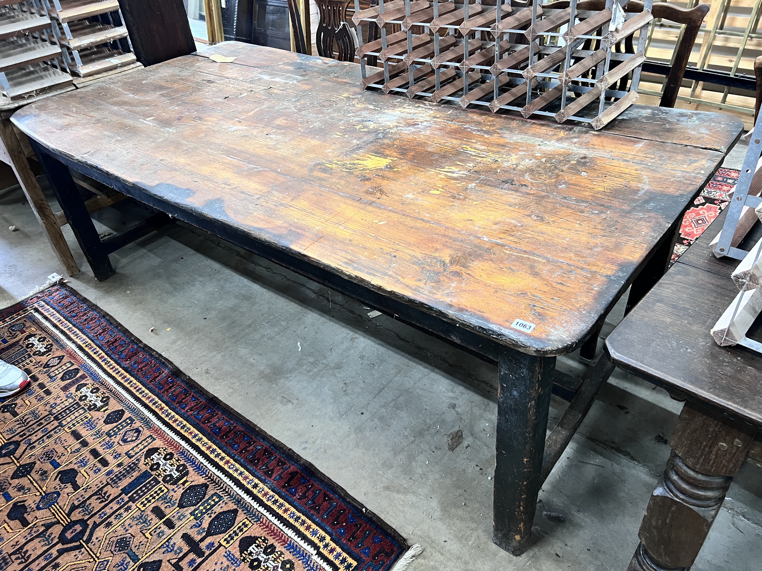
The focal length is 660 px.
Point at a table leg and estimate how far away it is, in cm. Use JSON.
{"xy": [520, 445], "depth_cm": 217.0}
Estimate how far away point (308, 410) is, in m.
3.197
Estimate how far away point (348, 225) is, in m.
2.336
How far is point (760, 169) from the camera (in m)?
1.763
